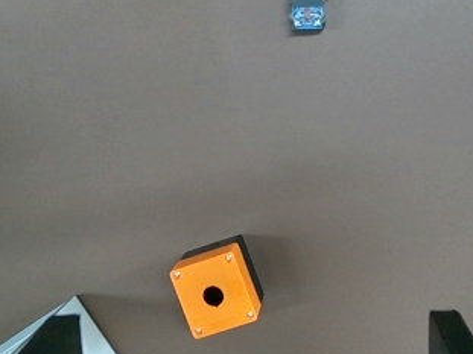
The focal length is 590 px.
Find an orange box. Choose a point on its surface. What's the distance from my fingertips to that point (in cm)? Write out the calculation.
Where the fingertips would meet: pixel (256, 322), depth ~ 16.4 cm
Orange box: pixel (216, 280), depth ~ 61.5 cm
Ahead = object depth - fingertip depth = 61.5 - 16.4 = 45.1 cm
Right of the fingertips ~ -7.2 cm
Down from the fingertips ~ 12.0 cm
Straight-line distance = sqrt(ahead**2 + right**2 + down**2) = sqrt(45.1**2 + (-7.2)**2 + 12.0**2) = 47.2 cm
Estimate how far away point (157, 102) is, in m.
0.664
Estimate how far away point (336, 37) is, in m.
0.642
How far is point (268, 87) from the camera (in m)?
0.653
